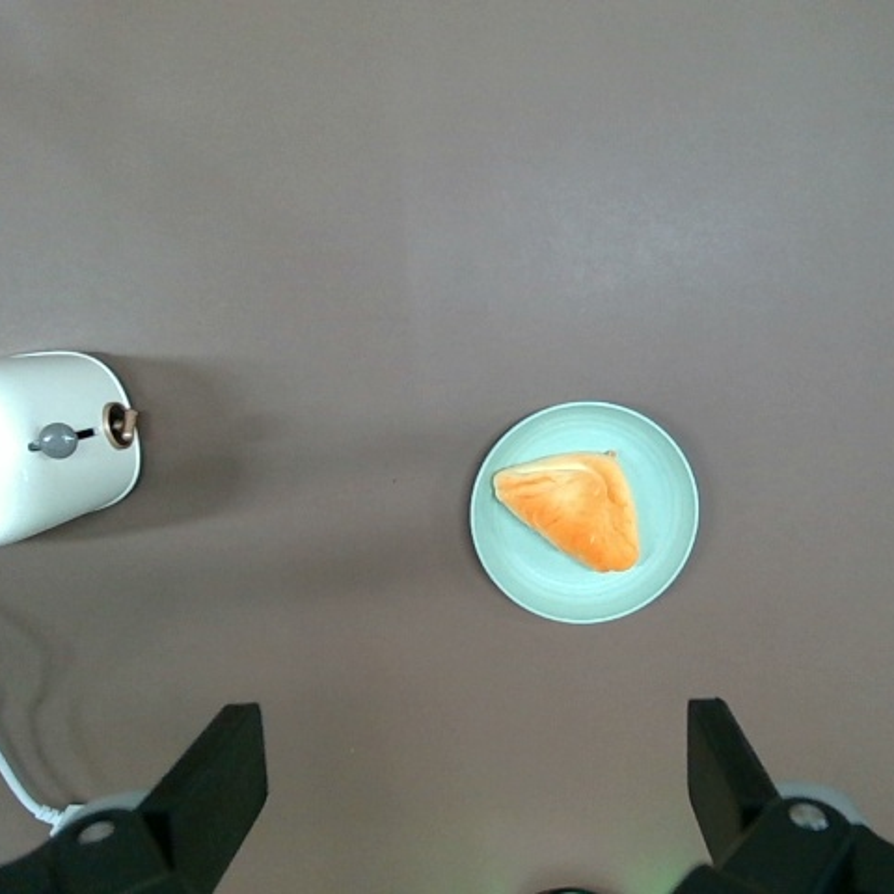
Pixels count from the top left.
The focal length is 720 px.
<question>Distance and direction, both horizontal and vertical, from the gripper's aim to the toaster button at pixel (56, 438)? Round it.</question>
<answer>31 cm to the left and 2 cm up</answer>
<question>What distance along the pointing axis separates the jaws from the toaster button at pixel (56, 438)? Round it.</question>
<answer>33 cm</answer>
